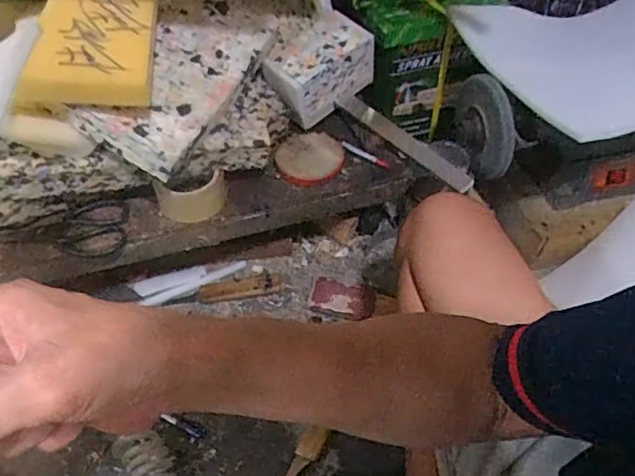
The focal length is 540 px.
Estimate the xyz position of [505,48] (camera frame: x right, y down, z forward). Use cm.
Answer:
(33.2, -33.7, 97.0)

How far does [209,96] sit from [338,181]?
0.754 feet

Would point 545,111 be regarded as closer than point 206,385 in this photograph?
No

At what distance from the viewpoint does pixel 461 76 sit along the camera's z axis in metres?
1.011

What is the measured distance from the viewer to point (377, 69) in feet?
3.098

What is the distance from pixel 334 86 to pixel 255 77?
0.128 meters

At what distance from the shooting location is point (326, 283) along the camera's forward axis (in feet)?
2.897

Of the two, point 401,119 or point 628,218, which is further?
point 401,119

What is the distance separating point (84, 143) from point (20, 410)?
0.533 m

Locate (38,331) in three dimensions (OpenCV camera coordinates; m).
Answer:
(-0.118, 0.039, 0.224)

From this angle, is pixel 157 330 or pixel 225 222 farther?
pixel 225 222

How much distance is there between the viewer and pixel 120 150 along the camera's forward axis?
0.666 m

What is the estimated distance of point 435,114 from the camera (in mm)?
1079

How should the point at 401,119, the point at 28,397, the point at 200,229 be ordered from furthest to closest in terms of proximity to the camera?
1. the point at 401,119
2. the point at 200,229
3. the point at 28,397

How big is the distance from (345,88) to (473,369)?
63.2 centimetres

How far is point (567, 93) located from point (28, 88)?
3.302 ft

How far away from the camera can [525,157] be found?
95.2 cm

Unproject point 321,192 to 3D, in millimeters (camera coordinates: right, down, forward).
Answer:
(6, -68, 810)

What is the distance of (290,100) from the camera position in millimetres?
848

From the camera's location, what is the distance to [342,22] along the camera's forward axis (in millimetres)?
874

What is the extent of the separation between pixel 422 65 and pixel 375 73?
10.0 cm

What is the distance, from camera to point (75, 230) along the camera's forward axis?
742 millimetres

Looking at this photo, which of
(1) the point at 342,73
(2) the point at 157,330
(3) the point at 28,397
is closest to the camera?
(3) the point at 28,397
